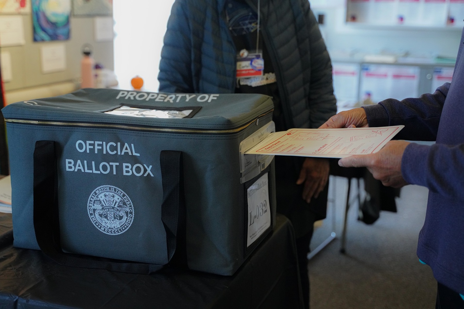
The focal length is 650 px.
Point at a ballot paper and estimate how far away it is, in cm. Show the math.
Location: (326, 142)
Edge pixels: (245, 152), (403, 127)
Size in the image = sqrt((403 - 245)^2 + (152 - 127)^2) = 160 px
True size: about 32.3 cm
Depth = focal length * true size / size in the image = 650 * 32.3 / 160 = 131.2 cm
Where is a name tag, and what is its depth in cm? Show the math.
Location: (249, 65)
Edge pixels: (236, 69), (263, 60)
Size in the image = sqrt((263 - 236)^2 + (69 - 60)^2) = 28 px
True size: about 8.1 cm
Depth = focal length * true size / size in the image = 650 * 8.1 / 28 = 188.0 cm
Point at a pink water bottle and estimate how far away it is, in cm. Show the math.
Location: (87, 69)
Edge pixels: (87, 47), (88, 87)
Size in the image = sqrt((88 - 87)^2 + (87 - 47)^2) = 40 px
True size: about 15.9 cm
Depth = focal length * true size / size in the image = 650 * 15.9 / 40 = 258.4 cm
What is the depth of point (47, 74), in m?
2.467
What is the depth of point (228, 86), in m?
1.835
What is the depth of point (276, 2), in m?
1.852
